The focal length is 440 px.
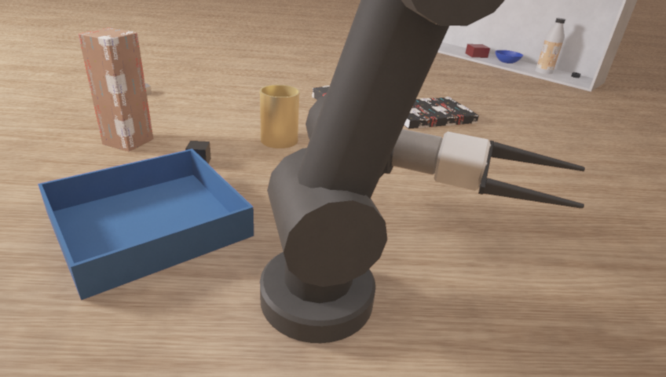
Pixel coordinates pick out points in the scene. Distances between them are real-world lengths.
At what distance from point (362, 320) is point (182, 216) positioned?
326mm

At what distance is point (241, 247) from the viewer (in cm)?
60.7

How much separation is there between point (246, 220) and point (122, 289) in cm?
17.4

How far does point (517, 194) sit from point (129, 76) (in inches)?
26.46

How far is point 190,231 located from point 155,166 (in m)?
0.208

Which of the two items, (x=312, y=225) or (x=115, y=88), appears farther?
(x=115, y=88)

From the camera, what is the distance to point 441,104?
112.2 centimetres

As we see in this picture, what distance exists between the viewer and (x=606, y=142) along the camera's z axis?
1033 millimetres

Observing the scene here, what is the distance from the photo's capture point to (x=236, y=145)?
87.8cm

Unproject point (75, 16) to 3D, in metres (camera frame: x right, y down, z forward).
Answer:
(-1.073, -0.717, 1.810)

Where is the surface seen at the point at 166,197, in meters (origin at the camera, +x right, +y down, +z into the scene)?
(-0.266, 0.014, 0.694)

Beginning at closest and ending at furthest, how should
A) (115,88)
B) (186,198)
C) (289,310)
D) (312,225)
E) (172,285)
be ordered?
1. (312,225)
2. (289,310)
3. (172,285)
4. (186,198)
5. (115,88)

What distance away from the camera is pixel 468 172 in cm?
56.7

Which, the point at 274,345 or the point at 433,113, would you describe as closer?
the point at 274,345

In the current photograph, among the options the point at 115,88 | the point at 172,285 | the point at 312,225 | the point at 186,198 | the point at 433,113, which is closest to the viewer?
the point at 312,225

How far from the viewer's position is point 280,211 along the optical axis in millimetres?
431

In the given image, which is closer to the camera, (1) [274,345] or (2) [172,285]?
(1) [274,345]

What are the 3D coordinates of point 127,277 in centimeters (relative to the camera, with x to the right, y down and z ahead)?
(-24.9, 10.8, 52.9)

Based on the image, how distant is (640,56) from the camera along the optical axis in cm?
191.4

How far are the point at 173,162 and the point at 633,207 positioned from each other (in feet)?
2.649

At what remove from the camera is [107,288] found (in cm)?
51.9

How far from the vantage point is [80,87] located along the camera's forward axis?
1.098m

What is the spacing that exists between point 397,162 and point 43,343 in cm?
46.0
